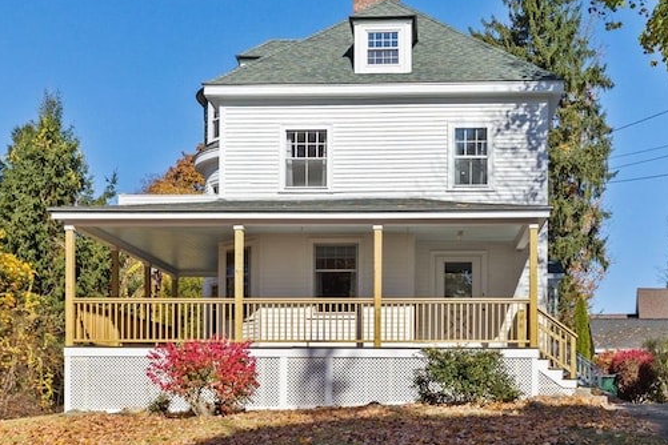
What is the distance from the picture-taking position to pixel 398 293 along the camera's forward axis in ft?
65.5

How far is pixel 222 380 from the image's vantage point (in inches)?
620

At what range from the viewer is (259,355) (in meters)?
17.7

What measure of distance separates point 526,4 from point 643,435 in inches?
1061

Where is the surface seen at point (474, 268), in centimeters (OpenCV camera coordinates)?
(305, 100, 2044)

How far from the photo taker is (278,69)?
69.7ft

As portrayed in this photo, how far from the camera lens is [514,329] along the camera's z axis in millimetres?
18715

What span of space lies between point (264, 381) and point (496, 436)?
20.2ft

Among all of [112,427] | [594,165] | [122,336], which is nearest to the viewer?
[112,427]

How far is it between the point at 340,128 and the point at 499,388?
7056mm

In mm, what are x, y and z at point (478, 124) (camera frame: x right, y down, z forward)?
(3153, -2145, 20437)

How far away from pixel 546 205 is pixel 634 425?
5.47 meters

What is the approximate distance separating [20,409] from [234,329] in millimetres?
5775

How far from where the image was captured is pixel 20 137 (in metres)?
26.9

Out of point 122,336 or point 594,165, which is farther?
point 594,165

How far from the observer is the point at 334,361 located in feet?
57.7

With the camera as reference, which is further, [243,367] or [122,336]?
[122,336]

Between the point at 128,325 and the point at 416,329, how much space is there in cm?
569

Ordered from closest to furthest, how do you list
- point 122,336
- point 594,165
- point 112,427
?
point 112,427 → point 122,336 → point 594,165

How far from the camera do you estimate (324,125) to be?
816 inches

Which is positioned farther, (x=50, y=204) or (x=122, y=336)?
(x=50, y=204)

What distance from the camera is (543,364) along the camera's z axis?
1738cm

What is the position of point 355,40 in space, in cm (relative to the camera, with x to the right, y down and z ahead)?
(48, -412, 2114)
